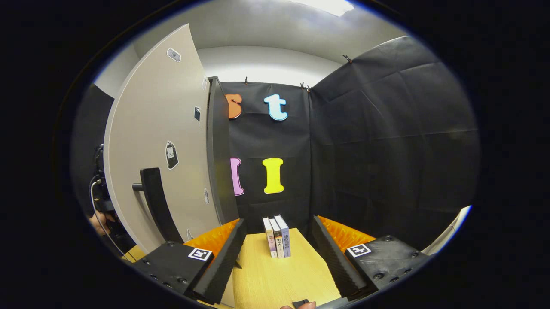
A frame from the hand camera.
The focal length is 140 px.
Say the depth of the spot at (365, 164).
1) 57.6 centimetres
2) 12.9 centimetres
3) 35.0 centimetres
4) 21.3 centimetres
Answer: 1
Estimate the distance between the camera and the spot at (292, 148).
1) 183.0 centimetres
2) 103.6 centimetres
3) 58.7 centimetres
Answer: 2
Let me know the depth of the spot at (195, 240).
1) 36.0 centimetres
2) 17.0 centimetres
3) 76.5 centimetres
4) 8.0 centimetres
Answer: 4
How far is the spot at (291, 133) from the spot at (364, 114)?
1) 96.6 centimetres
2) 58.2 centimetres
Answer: 2
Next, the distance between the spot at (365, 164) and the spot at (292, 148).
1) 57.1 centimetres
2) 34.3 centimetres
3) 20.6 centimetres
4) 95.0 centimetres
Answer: 1
